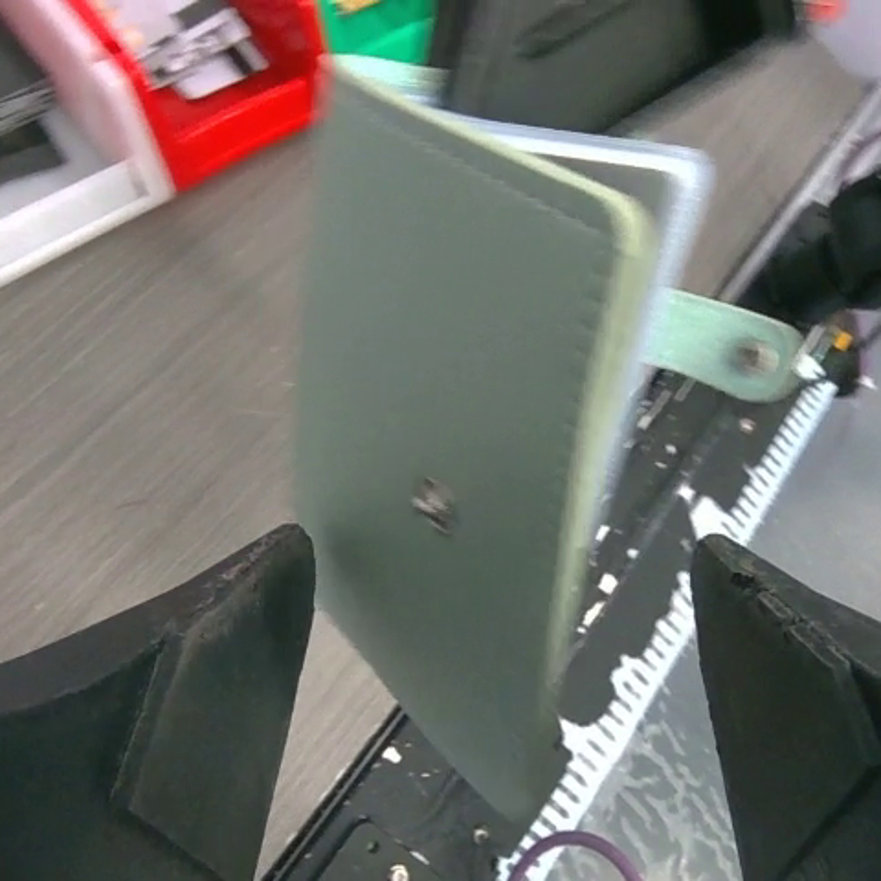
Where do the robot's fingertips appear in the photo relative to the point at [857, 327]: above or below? below
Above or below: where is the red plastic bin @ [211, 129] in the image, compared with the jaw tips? above
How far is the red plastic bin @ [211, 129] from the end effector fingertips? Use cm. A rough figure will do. 38
